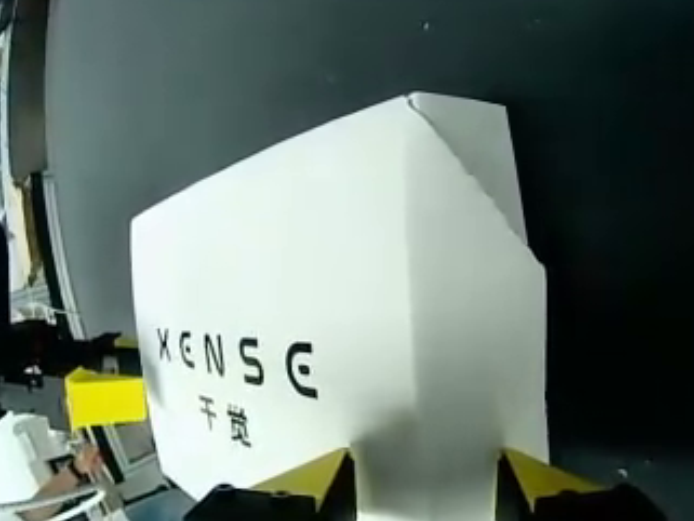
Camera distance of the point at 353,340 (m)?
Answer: roughly 0.107 m
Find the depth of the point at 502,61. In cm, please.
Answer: roughly 11.5 cm
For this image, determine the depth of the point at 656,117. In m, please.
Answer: roughly 0.089 m
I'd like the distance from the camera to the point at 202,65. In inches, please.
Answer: roughly 9.1 in
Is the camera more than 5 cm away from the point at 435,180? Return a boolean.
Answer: true
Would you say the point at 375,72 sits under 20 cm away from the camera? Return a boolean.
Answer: true
